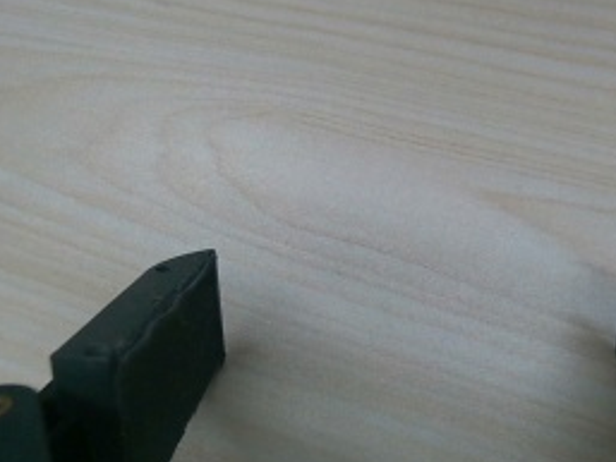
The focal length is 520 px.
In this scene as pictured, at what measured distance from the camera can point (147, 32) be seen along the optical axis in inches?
6.23

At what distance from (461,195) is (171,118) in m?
0.08

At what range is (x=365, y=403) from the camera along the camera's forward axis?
97 millimetres

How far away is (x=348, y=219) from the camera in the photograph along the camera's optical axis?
4.64 inches

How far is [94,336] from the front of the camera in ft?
0.21

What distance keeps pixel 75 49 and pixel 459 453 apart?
0.481 ft

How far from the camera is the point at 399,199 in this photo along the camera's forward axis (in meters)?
0.12

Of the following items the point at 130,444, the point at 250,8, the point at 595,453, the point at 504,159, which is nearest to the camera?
the point at 130,444

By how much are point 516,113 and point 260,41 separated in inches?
2.91

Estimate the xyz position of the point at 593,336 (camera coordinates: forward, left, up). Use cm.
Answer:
(9.7, -5.7, -2.1)

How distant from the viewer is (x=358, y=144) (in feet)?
0.42

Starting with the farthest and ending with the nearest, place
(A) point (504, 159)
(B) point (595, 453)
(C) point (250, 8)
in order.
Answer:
(C) point (250, 8) > (A) point (504, 159) > (B) point (595, 453)

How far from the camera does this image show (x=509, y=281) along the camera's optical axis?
0.10m

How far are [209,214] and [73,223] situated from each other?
0.102 feet

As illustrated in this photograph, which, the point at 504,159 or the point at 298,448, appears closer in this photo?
the point at 298,448

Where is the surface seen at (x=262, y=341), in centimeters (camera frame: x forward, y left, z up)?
(10.6, 0.9, -2.2)

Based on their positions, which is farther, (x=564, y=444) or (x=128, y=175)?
(x=128, y=175)

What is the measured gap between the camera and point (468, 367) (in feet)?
0.32

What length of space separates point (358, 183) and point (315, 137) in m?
0.02

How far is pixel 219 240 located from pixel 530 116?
8.3 centimetres

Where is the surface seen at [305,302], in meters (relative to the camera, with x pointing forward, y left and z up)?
(0.109, 0.000, -0.015)

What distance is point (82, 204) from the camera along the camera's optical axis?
129 millimetres

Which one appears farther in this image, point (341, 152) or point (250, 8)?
point (250, 8)
